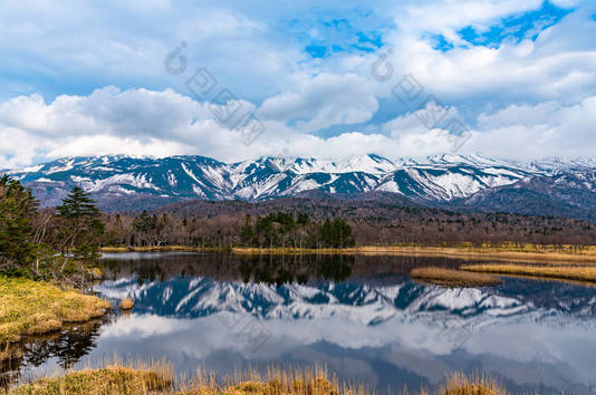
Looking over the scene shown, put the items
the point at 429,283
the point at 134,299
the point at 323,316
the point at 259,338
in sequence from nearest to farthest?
the point at 259,338 → the point at 323,316 → the point at 134,299 → the point at 429,283

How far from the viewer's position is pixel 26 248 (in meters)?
46.9

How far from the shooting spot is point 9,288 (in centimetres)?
4060

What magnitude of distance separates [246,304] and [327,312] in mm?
13020

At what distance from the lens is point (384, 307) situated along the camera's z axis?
161 feet

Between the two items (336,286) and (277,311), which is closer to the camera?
(277,311)

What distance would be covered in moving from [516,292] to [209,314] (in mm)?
48480

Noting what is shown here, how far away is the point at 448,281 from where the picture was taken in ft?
225

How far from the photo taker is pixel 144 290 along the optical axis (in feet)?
203

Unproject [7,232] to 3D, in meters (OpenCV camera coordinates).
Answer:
(-35.11, 4.27, 45.16)

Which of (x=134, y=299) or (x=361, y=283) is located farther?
(x=361, y=283)

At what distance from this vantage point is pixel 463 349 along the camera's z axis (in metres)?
29.7

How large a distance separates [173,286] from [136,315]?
2461cm

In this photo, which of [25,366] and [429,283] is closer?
[25,366]

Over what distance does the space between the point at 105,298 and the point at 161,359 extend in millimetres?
30119

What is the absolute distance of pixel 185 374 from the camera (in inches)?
939

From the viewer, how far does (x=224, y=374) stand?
23.9 meters

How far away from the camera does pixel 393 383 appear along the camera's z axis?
2245 cm

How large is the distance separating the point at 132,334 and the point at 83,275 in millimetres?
23993

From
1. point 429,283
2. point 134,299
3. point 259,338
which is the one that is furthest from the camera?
point 429,283

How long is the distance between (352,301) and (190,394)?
3959cm

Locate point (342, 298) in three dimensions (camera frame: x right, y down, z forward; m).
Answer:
(7.10, 16.06, 56.84)

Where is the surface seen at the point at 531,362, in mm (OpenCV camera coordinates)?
(17592, 12378, 26296)
